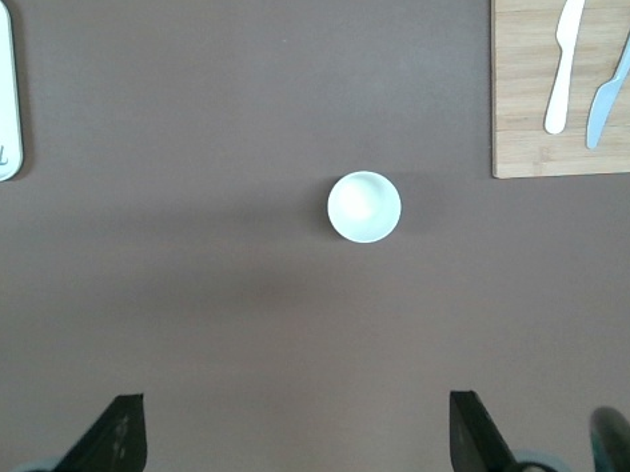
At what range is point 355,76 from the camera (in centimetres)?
59.5

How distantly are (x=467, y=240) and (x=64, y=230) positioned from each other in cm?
49.8

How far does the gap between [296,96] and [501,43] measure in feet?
0.796

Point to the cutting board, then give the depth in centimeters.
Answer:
[622, 91], 57.6 centimeters

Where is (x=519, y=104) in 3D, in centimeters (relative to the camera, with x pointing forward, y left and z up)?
(58.5, -23.8, 15.3)

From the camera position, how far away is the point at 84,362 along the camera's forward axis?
2.237 ft

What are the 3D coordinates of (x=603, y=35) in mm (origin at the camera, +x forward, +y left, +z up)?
(565, -330, 229)

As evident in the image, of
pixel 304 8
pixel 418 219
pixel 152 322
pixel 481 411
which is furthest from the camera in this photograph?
pixel 152 322

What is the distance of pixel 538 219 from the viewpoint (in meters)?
0.618

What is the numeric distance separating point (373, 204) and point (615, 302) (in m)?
0.334

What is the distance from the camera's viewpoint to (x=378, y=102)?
0.599m

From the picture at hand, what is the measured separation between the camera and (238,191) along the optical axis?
0.628 metres

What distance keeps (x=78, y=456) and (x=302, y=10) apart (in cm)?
55.8

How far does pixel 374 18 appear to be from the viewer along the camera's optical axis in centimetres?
58.0

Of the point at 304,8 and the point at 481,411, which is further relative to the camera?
the point at 304,8

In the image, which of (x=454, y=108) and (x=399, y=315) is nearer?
(x=454, y=108)

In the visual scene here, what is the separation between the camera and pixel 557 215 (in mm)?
616

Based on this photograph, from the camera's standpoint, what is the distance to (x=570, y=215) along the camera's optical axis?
2.018ft
